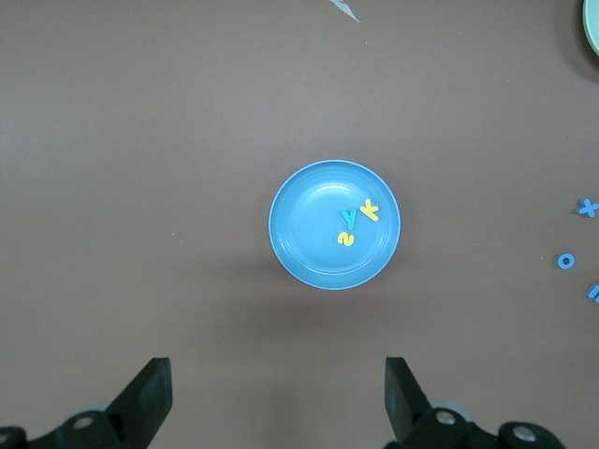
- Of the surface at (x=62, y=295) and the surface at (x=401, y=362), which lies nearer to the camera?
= surface at (x=401, y=362)
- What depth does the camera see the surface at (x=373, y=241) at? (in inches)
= 22.1
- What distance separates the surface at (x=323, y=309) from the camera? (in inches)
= 23.3
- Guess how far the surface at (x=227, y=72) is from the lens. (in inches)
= 21.5
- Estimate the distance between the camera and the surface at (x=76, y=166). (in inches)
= 22.6
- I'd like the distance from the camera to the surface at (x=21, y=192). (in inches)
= 23.0
